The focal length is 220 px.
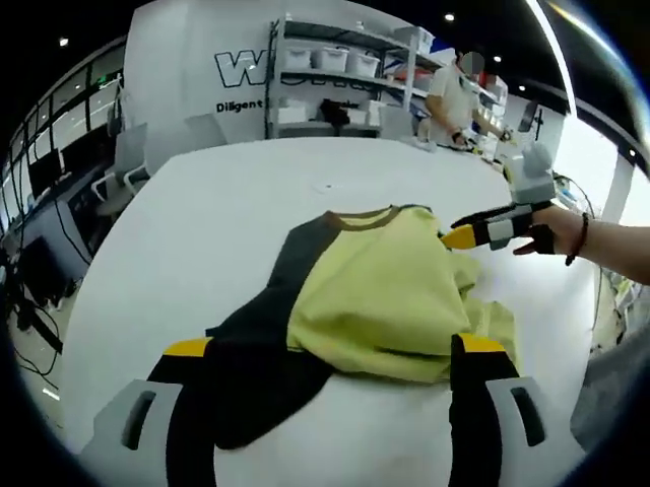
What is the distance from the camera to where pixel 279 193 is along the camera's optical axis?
39.6cm

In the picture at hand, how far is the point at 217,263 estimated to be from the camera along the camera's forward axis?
0.234 m

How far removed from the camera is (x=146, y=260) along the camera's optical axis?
0.220m

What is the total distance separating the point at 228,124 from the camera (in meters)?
1.946

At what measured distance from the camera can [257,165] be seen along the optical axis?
0.534 metres

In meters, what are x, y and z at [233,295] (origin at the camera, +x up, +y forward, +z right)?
(-0.054, 0.200, -0.099)

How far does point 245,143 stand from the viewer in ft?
2.552

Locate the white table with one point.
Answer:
[223,224]

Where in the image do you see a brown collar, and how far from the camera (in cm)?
(362,216), 33.6 cm

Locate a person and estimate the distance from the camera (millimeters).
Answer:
(453, 96), 1057 millimeters

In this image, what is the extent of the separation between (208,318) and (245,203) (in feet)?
0.769

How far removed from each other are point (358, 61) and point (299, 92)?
2.689 feet

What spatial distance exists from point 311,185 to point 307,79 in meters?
2.410

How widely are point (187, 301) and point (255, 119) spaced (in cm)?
248.5

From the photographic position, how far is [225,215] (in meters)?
0.320

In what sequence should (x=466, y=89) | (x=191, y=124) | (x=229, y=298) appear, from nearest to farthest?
1. (x=229, y=298)
2. (x=466, y=89)
3. (x=191, y=124)

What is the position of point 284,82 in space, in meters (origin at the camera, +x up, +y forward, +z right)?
(1.835, 1.923, -0.517)

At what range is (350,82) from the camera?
7.282 feet

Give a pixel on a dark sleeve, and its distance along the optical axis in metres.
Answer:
(259, 356), 0.135 metres

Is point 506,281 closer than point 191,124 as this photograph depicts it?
Yes

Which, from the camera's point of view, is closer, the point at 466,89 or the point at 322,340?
the point at 322,340

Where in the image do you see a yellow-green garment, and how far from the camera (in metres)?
[381, 294], 0.162 metres
